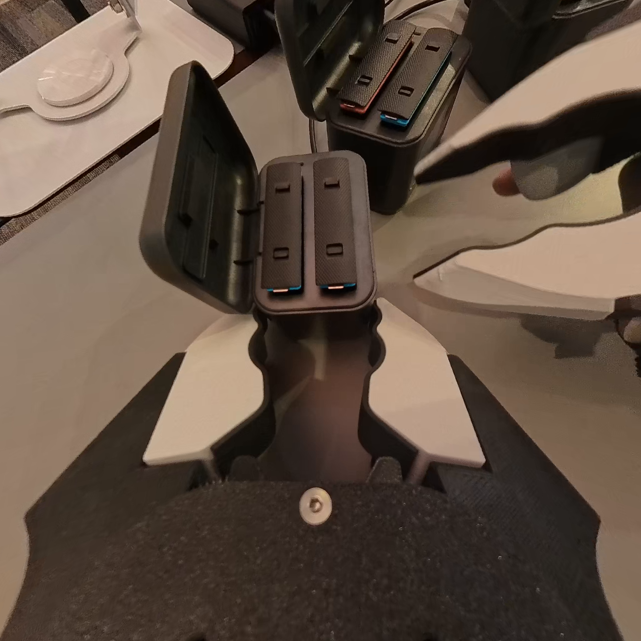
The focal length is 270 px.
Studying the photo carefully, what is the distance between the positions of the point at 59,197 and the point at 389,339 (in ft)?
0.846

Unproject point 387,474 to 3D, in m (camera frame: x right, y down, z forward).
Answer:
(0.014, 0.033, 0.057)

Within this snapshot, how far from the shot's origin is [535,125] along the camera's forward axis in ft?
0.284

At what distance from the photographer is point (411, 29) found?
12.7 centimetres

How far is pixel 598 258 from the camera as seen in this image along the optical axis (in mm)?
71

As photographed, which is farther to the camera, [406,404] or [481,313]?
[481,313]

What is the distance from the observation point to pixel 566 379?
12.7 centimetres

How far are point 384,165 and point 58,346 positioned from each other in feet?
0.685

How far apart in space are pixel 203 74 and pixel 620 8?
0.204 meters

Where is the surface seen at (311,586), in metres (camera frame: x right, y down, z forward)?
(-0.001, 0.039, 0.040)

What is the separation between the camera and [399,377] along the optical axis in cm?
8.2

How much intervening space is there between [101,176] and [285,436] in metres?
0.226

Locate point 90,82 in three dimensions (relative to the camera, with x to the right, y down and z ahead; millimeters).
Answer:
(-179, -186, 211)

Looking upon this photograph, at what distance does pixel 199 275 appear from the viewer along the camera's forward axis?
0.285 ft

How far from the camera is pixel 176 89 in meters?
0.081

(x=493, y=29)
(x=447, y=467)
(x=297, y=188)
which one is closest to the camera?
(x=447, y=467)

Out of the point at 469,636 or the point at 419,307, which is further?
the point at 419,307

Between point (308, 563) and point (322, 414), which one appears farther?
point (322, 414)

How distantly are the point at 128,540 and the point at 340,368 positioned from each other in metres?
0.105

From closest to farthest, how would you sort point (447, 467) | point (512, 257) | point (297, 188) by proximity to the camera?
point (447, 467) < point (512, 257) < point (297, 188)

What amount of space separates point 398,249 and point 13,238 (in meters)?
0.262

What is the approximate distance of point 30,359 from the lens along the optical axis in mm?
160

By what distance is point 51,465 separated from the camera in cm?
14.0
